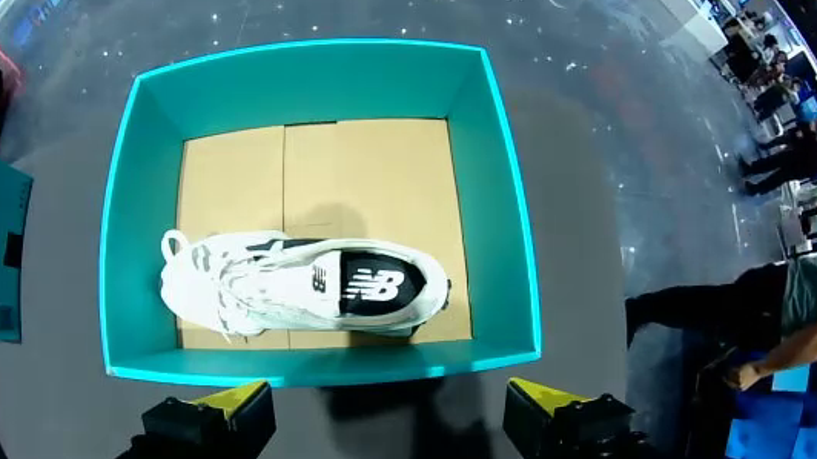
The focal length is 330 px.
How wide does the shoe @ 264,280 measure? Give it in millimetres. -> About 74 millimetres across.
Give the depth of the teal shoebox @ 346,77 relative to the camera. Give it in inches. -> Looks like 11.8 inches.
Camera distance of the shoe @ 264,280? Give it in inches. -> About 10.1 inches from the camera.
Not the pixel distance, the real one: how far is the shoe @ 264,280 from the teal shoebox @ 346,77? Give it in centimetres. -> It's about 22.3 centimetres.
